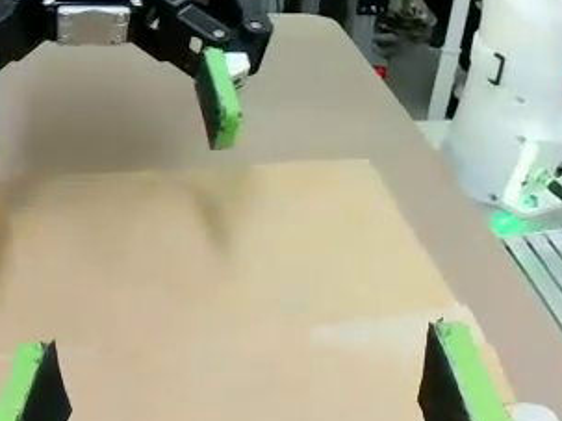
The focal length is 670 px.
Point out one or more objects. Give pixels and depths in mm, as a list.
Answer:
- carton (210,284): 269 mm

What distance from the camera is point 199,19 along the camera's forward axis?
0.269m

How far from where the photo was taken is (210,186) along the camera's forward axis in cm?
32.2

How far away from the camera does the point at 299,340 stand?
25.1 cm

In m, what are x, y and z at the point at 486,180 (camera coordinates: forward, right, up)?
(0.747, 0.236, 0.030)

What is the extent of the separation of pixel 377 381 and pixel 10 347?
0.134 m

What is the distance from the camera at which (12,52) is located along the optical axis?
0.829ft

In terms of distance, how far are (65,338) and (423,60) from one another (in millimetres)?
2545

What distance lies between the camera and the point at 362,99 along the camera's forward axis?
2.076ft

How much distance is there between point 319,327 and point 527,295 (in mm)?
236

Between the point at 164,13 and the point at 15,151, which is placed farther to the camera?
the point at 15,151

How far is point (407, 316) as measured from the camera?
267 mm

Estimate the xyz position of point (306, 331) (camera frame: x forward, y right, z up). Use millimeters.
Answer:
(255, 10, -46)

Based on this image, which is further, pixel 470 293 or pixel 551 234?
pixel 551 234

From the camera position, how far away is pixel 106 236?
28.4cm

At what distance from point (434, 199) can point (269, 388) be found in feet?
1.040

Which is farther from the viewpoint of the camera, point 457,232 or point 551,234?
point 551,234

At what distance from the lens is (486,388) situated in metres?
0.118
